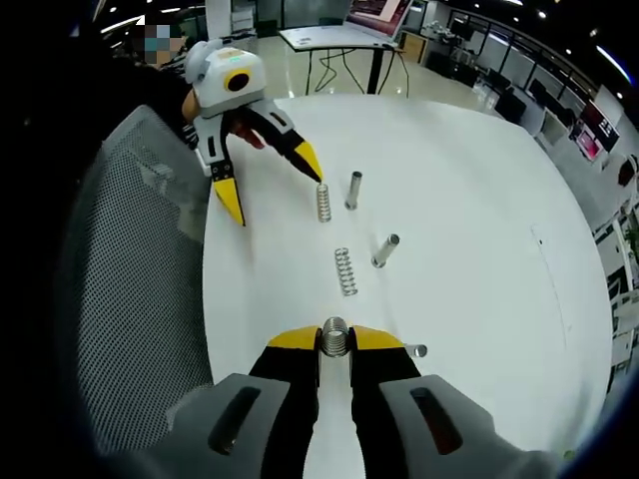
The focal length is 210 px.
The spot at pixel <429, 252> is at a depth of 0.249 m.
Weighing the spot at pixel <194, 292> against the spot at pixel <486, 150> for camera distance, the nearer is the spot at pixel <194, 292>.
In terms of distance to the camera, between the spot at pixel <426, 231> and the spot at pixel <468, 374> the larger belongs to the spot at pixel <426, 231>.
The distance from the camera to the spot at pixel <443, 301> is 0.219 m.
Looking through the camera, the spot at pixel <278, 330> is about 0.199 m away.
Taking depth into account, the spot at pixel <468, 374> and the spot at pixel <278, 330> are 0.235 m apart.
